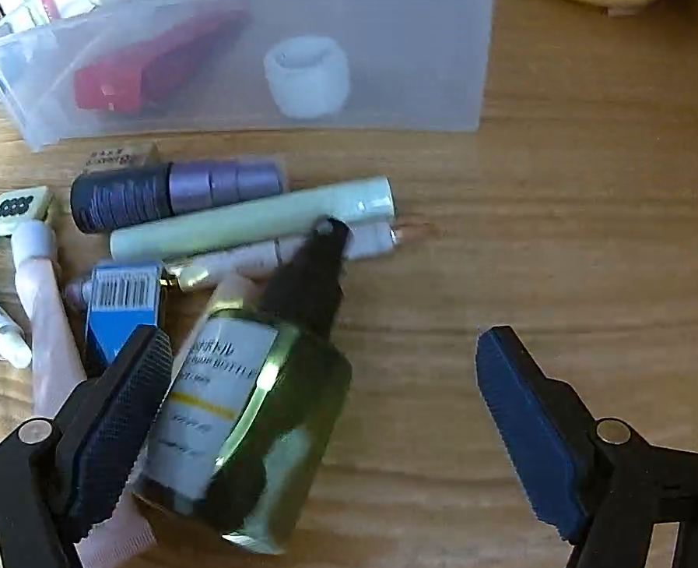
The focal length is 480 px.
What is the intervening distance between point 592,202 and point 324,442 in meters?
0.133

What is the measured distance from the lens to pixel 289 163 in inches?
7.78

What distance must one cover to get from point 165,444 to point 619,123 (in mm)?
219

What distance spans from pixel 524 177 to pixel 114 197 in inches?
6.29

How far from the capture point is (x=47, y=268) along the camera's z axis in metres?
0.148

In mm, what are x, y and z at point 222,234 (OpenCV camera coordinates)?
(-45, -17, 165)

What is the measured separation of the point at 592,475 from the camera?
6.9 centimetres

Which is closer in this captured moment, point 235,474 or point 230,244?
point 235,474

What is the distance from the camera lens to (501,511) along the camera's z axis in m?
0.113

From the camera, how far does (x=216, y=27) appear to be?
0.534 ft

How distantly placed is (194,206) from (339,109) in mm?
75

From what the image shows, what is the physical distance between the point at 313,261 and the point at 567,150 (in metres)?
0.125

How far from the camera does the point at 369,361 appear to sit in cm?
14.3

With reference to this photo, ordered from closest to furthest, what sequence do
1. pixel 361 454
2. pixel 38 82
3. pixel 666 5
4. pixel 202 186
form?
pixel 361 454, pixel 202 186, pixel 38 82, pixel 666 5

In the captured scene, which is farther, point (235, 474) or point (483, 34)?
point (483, 34)

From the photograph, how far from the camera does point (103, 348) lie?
13.9 cm

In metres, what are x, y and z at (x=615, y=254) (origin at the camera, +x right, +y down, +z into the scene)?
(0.095, -0.007, 0.153)

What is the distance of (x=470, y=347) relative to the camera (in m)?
0.142

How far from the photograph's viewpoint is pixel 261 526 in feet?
0.302

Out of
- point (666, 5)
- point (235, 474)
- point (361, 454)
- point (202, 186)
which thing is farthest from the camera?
point (666, 5)

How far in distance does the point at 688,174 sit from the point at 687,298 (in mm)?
66

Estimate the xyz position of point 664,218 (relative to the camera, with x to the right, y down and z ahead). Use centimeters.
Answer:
(12.4, -2.1, 15.8)
